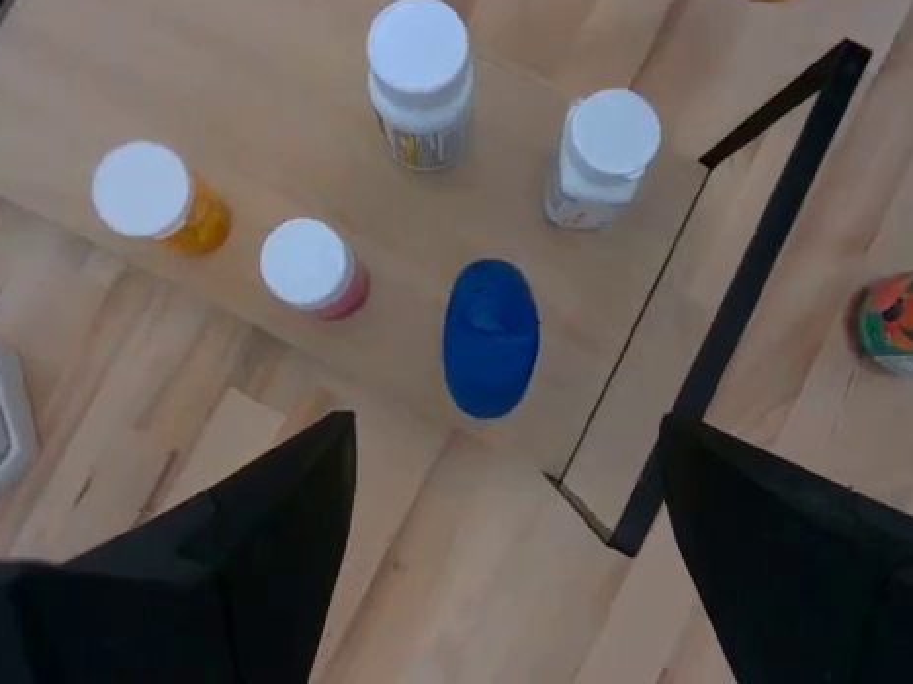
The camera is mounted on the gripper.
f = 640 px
Q1. If the camera were centred on the white-capped bottle at 608,143 and should pan to centre the white cap at 139,186, which pan direction would be an error, left or right?
A1. Right

Q2. Which side of the white cap at 139,186 do I nudge, right or left, so it ends up closer to the middle of the image?
A2. Left

